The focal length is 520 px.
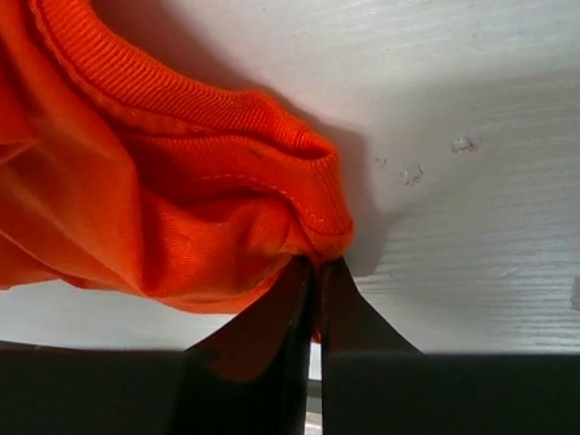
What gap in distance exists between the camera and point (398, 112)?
105mm

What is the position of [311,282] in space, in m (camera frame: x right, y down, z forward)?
(0.005, 0.015, 0.119)

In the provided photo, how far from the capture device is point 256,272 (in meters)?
0.140

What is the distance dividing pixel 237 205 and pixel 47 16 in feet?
0.185

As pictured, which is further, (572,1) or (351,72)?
(351,72)

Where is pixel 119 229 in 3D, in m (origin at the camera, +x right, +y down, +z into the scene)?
(-0.040, 0.003, 0.128)

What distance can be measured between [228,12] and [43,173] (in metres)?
0.061

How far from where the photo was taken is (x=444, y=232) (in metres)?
0.125

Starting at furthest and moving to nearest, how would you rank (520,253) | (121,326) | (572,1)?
1. (121,326)
2. (520,253)
3. (572,1)

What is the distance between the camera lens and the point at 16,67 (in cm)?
11.2

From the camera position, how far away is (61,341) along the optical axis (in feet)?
0.989

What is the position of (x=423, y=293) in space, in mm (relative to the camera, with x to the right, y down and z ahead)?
(38, 21, 146)

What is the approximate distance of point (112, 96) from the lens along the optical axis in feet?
0.380

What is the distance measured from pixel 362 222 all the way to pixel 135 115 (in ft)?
0.198

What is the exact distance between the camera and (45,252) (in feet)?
0.492

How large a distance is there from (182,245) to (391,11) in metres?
0.073

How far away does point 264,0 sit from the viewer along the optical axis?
0.099 meters

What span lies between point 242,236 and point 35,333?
0.759 ft

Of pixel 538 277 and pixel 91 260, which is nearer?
pixel 538 277

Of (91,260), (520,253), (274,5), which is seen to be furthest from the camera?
(91,260)

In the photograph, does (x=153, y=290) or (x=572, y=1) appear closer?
(x=572, y=1)

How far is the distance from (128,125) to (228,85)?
0.024 m

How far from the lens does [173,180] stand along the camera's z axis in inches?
5.15
